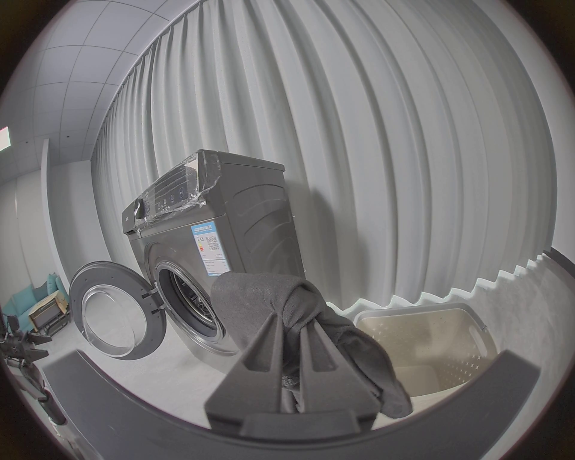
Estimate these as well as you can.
Operator: What distance is there between the spot at pixel (195, 309) and the spot at pixel (299, 177)? Measure in inches. Reply in plain English.
Robot: Approximately 30.5 inches.
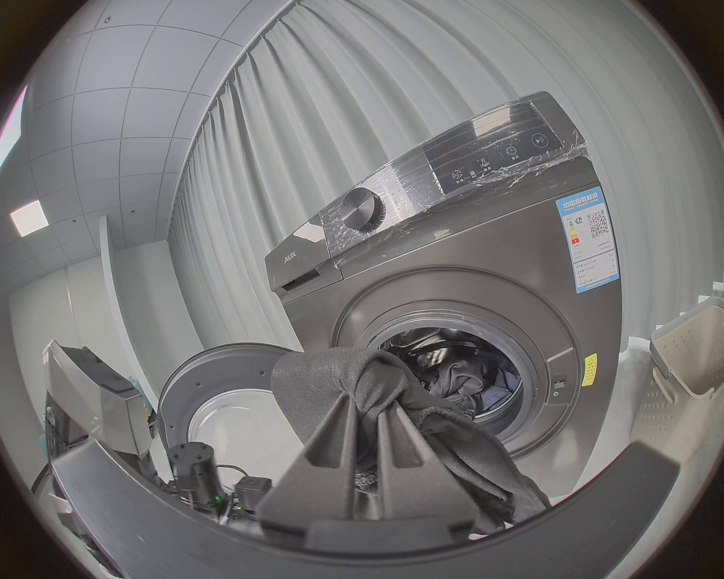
Operator: What distance is there between the spot at pixel (269, 390) and the spot at pixel (525, 214)? Measure in inches. Reply in plain English.
Robot: Approximately 19.1 inches.
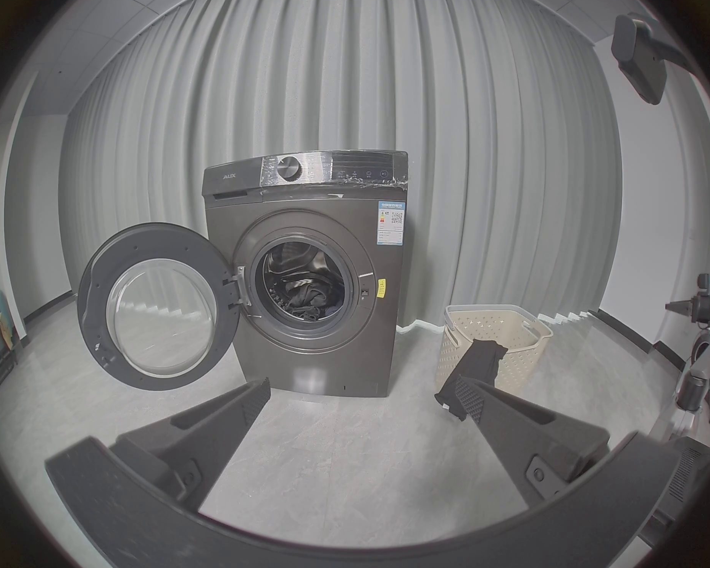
Operator: What distance is there between the spot at pixel (407, 404) and the spot at pixel (292, 114)? Measure in inches. Reply in plain English.
Robot: Approximately 58.0 inches.
